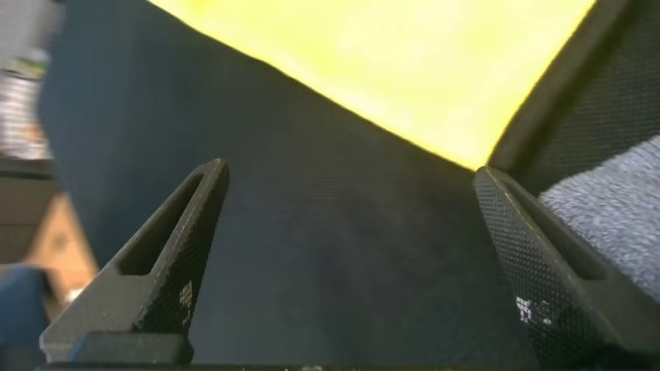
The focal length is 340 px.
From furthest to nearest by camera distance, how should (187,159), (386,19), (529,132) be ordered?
1. (187,159)
2. (386,19)
3. (529,132)

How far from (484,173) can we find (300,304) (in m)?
0.114

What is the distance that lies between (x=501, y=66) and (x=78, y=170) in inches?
15.00

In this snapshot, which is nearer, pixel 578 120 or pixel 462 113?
pixel 578 120

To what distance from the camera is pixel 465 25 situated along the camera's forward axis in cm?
14.3

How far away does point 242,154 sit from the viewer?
0.211 metres

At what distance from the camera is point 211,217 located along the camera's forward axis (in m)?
0.108

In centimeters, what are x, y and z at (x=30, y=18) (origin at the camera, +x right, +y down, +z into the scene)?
(-163.1, -94.1, 182.3)

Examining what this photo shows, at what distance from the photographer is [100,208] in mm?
305

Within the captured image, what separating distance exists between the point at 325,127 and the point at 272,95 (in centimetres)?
4.5

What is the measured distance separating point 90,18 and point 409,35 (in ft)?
1.179

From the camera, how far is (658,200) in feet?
0.331

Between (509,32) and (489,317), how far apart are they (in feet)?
0.375

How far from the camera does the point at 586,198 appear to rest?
112 mm

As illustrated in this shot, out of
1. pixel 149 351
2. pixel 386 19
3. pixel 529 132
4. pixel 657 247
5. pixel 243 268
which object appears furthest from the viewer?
pixel 243 268

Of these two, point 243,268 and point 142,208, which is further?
point 142,208

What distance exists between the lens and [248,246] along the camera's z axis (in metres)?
0.202

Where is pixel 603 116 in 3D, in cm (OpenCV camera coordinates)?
(9.8, -2.6, 11.7)

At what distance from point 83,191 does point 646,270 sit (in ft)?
1.340

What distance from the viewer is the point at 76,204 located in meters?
0.332

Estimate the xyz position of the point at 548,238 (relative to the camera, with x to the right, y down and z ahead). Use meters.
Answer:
(0.060, 0.013, 0.090)

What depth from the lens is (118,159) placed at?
0.967 ft
